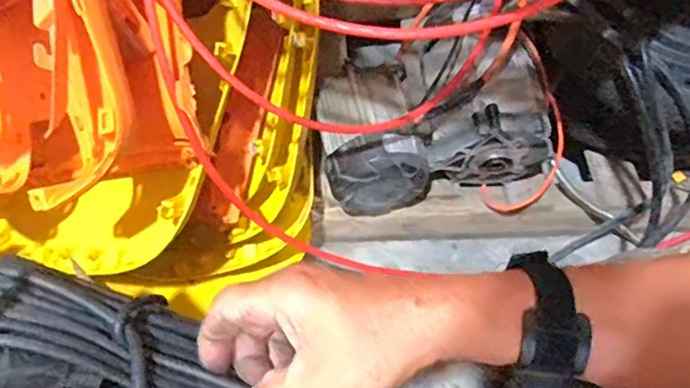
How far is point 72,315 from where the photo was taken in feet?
1.02

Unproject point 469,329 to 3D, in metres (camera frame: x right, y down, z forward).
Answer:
(0.065, 0.071, 0.301)

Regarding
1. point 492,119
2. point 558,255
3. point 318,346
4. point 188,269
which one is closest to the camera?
point 318,346

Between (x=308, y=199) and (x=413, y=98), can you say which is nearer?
(x=308, y=199)

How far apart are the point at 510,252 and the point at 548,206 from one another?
0.10 m

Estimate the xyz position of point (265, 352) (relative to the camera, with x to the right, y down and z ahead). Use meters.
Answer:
(-0.047, 0.094, 0.340)

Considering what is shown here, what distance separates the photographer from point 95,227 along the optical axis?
2.180 feet

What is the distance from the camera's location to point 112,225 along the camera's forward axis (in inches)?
26.05

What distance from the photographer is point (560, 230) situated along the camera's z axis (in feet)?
2.83

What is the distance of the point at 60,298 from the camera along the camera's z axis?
314mm

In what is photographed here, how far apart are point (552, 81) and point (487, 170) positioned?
0.487ft

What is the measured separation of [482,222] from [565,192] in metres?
0.12

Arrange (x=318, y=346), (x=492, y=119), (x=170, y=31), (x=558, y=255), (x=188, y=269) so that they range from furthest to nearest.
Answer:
(x=558, y=255) → (x=188, y=269) → (x=492, y=119) → (x=170, y=31) → (x=318, y=346)

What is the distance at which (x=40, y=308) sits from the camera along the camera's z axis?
30.7cm

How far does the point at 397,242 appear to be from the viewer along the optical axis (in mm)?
904

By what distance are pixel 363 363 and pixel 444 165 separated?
0.50 meters

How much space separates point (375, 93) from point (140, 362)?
0.51 meters

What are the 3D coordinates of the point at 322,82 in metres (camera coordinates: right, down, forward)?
(-0.030, -0.150, 0.773)

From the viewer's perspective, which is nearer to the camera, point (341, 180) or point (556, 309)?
point (556, 309)

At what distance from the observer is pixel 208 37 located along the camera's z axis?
70.1 centimetres

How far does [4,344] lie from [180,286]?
49.6 centimetres

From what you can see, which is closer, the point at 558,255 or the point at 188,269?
the point at 188,269

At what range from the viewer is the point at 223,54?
2.099 ft
